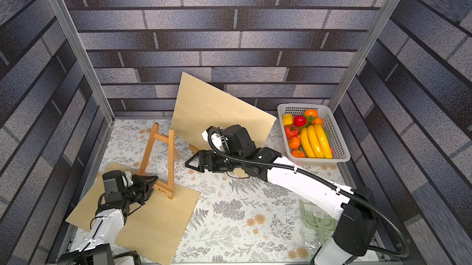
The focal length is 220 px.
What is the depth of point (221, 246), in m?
0.822
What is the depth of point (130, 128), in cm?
118.9
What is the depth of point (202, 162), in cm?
66.4
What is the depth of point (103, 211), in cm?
61.6
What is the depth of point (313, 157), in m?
1.022
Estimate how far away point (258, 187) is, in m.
0.973
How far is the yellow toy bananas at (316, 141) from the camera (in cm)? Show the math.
Real span ≈ 15.5 cm
Edge pixels: (312, 124), (319, 158)
Apparent span = √((319 − 312)² + (158 − 124)²) = 35 px
Depth = focal length × real span / apparent span = 220 × 15.5 / 35 = 97.4 cm
